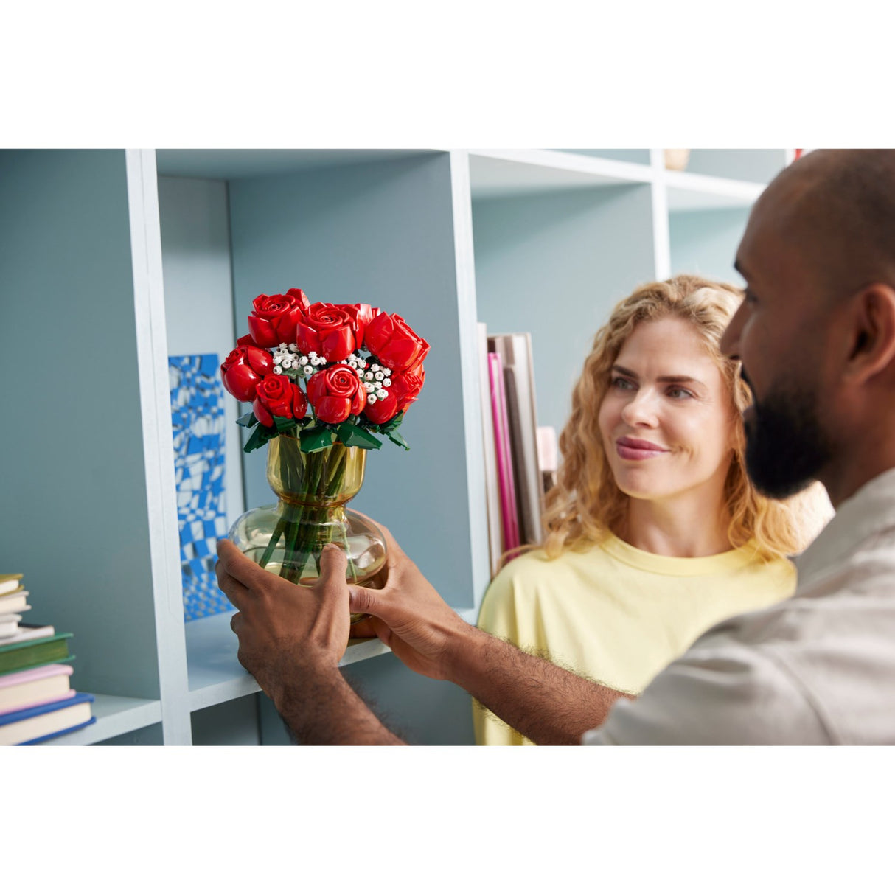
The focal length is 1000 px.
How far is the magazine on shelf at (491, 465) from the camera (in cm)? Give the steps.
Endpoints: (483, 322), (497, 571)
Physical size ≈ 38.9 cm
Size in pixels = √((497 − 483)² + (571 − 322)²) = 249 px
Depth = focal length × physical size ÷ size in pixels = 1000 × 38.9 ÷ 249 = 156.2 cm
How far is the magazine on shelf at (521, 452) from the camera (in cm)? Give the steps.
Endpoints: (508, 334), (526, 545)
Physical size ≈ 35.1 cm
Size in pixels = √((526 − 508)² + (545 − 334)²) = 212 px
Depth = focal length × physical size ÷ size in pixels = 1000 × 35.1 ÷ 212 = 165.6 cm
